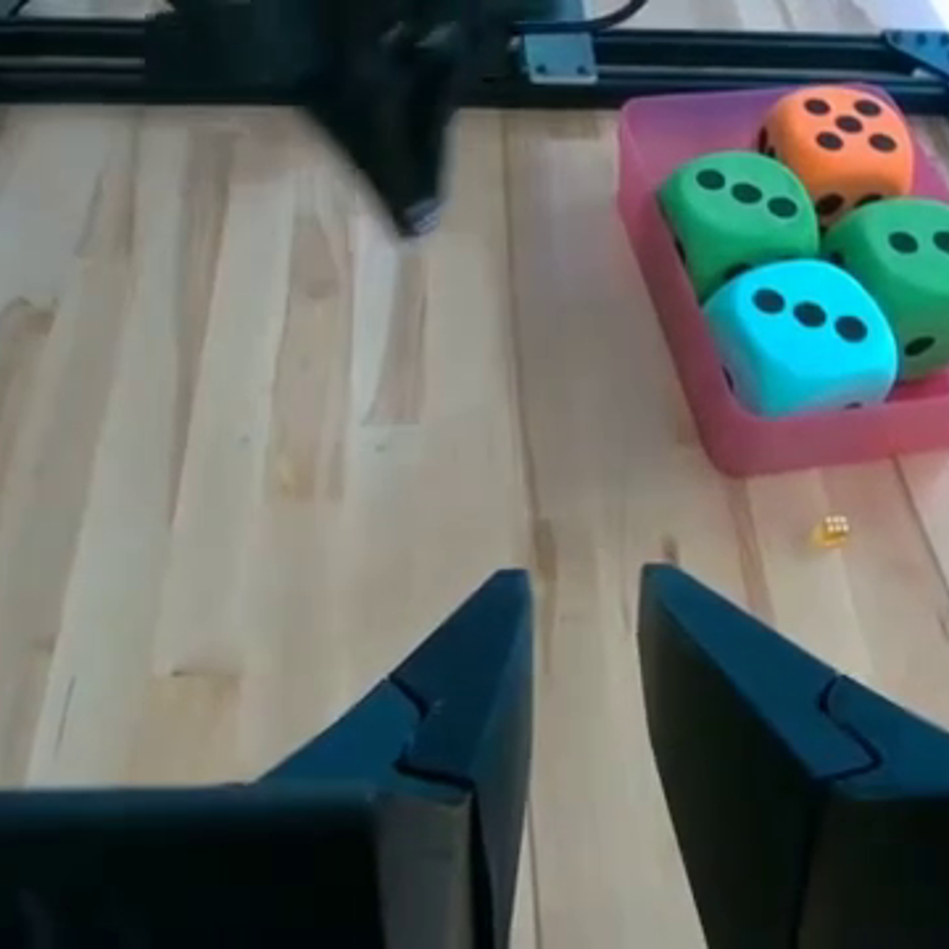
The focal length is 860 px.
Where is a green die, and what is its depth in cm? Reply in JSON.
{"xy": [908, 241], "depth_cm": 47.1}
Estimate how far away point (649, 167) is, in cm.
54.2
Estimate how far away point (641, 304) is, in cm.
54.4
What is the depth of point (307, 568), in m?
0.44
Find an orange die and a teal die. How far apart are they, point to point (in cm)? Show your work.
Orange die: pixel (836, 135), depth ≈ 51.1 cm
Teal die: pixel (802, 333), depth ≈ 43.0 cm
Difference across the image ≈ 13.9 cm
Depth difference = 51.1 - 43.0 = 8.1 cm
Total distance = √(difference across the image² + depth difference²) = √(13.9² + 8.1²) = 16.1 cm
